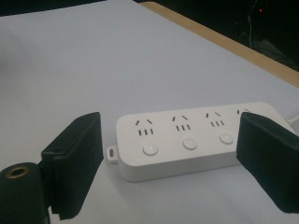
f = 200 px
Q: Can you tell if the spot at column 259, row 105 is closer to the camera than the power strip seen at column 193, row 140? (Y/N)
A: N.
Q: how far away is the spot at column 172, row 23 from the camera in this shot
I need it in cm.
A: 50.5 cm.
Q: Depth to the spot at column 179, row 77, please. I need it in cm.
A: 34.6 cm.
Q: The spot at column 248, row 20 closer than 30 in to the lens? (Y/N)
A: N.
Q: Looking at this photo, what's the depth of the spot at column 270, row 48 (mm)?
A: 1807 mm.
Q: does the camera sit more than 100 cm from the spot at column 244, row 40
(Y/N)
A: Y.
